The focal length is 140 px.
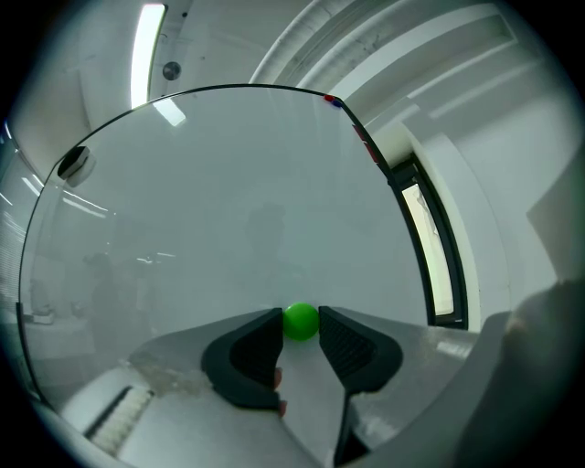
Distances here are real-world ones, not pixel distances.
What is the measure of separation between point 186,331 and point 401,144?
0.870 meters

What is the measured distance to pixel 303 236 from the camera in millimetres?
121

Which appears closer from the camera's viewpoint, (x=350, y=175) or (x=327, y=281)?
(x=327, y=281)

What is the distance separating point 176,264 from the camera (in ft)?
0.296

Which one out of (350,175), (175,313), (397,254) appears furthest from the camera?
(350,175)

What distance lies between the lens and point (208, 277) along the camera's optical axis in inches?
3.69

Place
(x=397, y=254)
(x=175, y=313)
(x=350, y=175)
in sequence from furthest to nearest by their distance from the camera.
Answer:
(x=350, y=175)
(x=397, y=254)
(x=175, y=313)

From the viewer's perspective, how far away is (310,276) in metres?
0.111

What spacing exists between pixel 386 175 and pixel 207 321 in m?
0.283

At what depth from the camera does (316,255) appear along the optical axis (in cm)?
11.8

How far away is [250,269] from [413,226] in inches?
8.66

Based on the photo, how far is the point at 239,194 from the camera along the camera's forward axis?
0.121 metres

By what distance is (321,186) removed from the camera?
14.5 centimetres

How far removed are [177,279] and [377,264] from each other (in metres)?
0.182

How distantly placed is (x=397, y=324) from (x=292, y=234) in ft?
0.498

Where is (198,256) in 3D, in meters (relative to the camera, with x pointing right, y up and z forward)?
(-0.077, -0.016, 0.097)

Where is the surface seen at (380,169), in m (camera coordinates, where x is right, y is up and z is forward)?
(0.137, 0.107, 0.187)

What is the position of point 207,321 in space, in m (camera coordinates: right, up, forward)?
(-0.065, -0.064, 0.083)

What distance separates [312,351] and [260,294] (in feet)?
0.205

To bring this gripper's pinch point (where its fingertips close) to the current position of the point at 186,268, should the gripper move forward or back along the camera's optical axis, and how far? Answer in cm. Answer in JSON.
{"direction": "back", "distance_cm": 1.9}

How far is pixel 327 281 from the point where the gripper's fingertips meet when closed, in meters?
0.025

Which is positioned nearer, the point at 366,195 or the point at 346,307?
the point at 346,307

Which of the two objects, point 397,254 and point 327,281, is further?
point 397,254

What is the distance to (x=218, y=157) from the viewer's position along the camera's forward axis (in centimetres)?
12.9

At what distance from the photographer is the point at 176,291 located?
3.31 inches

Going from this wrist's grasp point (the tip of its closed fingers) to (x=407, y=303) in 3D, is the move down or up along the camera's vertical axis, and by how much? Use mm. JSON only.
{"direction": "down", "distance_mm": 24}

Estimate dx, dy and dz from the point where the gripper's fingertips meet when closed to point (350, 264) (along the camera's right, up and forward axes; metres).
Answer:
(0.044, 0.027, 0.012)
